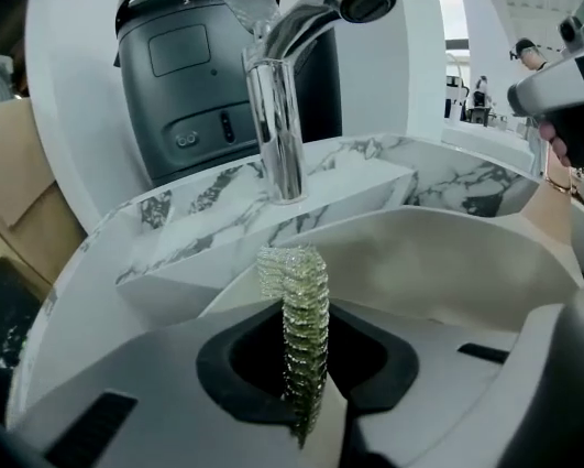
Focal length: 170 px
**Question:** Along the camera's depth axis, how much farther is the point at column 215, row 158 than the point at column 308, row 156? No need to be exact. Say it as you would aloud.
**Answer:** Nine inches

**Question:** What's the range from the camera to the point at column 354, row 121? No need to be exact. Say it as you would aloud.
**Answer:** Sixteen inches

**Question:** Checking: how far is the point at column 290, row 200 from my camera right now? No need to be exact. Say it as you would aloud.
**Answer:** Seven inches

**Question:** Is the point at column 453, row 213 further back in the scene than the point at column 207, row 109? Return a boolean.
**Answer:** False

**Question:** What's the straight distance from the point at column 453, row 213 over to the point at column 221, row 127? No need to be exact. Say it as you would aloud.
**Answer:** Twenty-one inches

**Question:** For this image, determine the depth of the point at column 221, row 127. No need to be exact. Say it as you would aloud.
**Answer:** Sixteen inches

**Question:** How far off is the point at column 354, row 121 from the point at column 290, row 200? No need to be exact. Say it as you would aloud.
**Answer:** Seventeen inches

